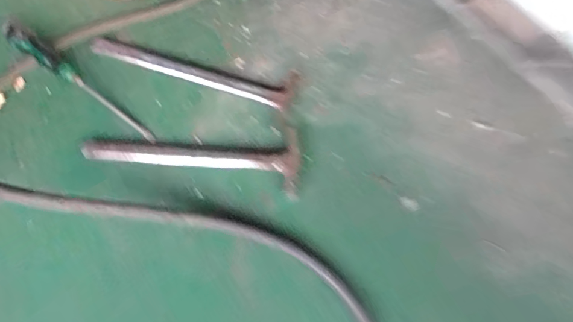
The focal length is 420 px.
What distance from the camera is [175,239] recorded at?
1.929 feet

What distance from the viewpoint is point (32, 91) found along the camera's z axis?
62.4 cm

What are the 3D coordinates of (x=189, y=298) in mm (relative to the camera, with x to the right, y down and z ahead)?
(-131, 186, 572)

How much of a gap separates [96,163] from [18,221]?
0.412 feet

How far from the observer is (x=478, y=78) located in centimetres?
62.4

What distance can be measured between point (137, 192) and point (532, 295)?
1.887 feet

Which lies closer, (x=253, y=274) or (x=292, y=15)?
(x=253, y=274)

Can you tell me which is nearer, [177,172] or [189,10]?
[177,172]

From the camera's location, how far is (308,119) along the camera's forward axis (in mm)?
645

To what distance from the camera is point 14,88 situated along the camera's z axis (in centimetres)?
62.3

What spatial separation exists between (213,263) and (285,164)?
6.73 inches

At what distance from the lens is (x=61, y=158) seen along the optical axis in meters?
0.60

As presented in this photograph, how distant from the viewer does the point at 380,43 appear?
2.185ft

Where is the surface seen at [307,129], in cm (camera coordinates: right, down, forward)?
(3.3, -4.8, 64.2)

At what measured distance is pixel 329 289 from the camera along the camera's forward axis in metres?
0.57

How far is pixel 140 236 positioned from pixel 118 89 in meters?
0.22

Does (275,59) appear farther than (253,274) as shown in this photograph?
Yes

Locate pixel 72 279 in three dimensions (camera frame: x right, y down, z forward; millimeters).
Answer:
(-288, 160, 567)

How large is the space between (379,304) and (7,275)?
504 millimetres

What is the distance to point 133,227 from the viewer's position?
58.9 cm

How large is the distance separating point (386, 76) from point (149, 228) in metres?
0.42
